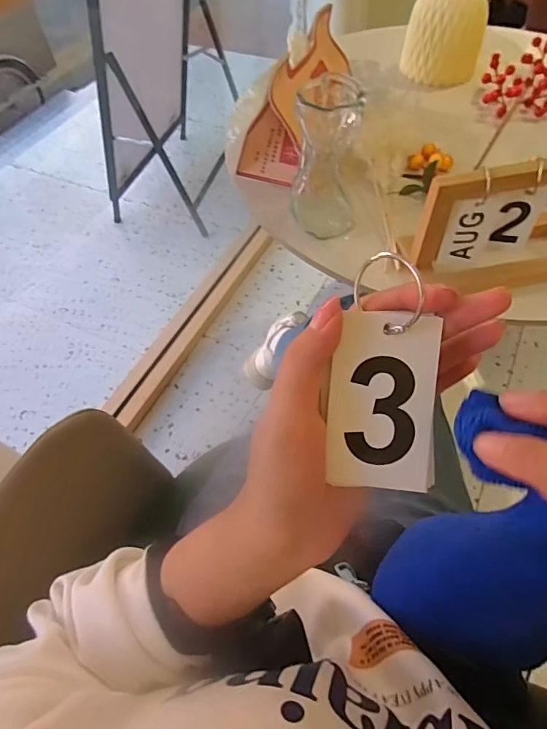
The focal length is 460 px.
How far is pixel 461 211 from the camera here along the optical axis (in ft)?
1.411

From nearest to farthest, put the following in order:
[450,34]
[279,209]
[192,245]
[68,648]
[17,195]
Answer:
[68,648] < [279,209] < [450,34] < [192,245] < [17,195]

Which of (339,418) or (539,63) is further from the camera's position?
(539,63)

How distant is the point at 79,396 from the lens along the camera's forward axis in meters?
1.279

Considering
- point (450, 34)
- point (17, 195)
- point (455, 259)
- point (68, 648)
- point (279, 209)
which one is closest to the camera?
point (68, 648)

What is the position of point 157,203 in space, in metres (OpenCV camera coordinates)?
(-0.457, -0.635, 1.802)

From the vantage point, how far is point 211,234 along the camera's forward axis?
165.0 cm

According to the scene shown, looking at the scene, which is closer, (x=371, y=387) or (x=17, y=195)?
(x=371, y=387)

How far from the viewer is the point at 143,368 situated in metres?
1.249

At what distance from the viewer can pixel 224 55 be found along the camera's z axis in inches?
69.39

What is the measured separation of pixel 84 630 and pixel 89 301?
137.3cm

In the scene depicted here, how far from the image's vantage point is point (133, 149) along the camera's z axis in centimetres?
159.5

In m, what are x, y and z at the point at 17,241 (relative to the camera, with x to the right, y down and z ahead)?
(-0.931, -0.446, 1.666)

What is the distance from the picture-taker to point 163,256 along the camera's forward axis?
1.597m

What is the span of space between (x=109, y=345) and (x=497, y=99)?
1.123m

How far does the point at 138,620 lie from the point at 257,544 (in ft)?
0.355

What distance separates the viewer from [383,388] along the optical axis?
7.75 inches

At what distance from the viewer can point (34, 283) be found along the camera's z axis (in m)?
1.561

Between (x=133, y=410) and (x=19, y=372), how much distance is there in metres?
0.422

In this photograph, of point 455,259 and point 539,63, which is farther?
point 539,63

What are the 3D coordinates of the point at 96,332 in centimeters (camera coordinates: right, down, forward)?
(-54.0, -9.7, 140.0)

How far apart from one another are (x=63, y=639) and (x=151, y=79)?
189.4 cm

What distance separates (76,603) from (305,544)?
0.513 feet
